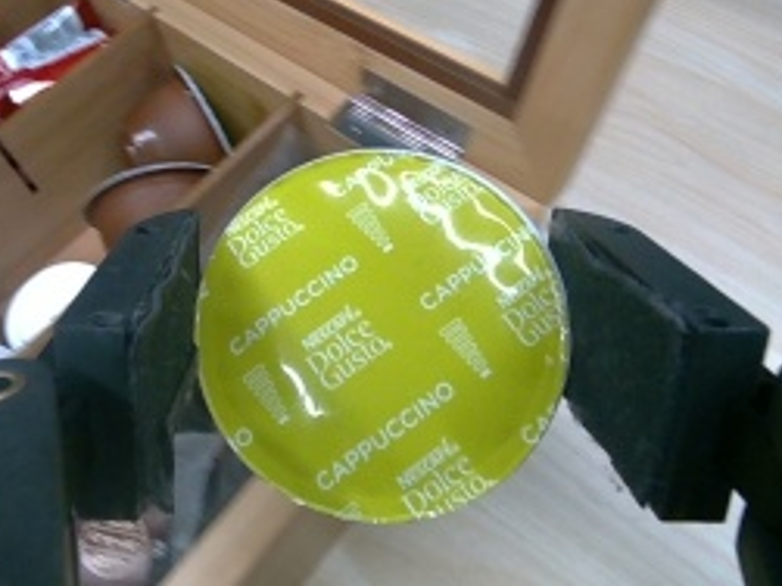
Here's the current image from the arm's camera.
Measured across, the yellow-green Cappuccino coffee capsule comes to 0.046 meters.
